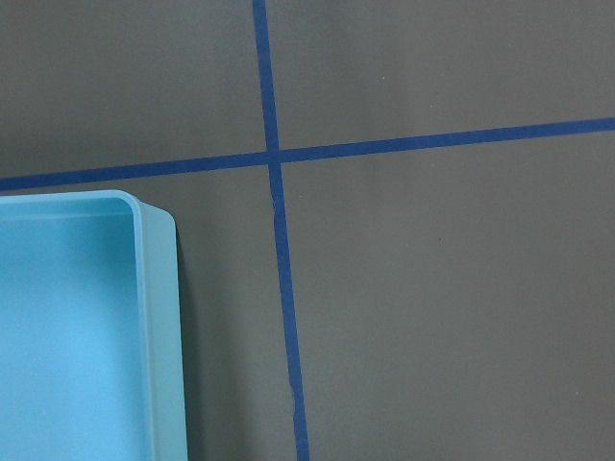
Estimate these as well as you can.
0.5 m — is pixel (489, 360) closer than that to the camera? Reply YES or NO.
YES
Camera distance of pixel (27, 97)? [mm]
349 mm
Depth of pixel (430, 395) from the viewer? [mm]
361 mm
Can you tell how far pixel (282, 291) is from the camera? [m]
0.357 m
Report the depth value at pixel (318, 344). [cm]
35.9 cm
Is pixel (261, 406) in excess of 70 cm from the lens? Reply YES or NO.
NO
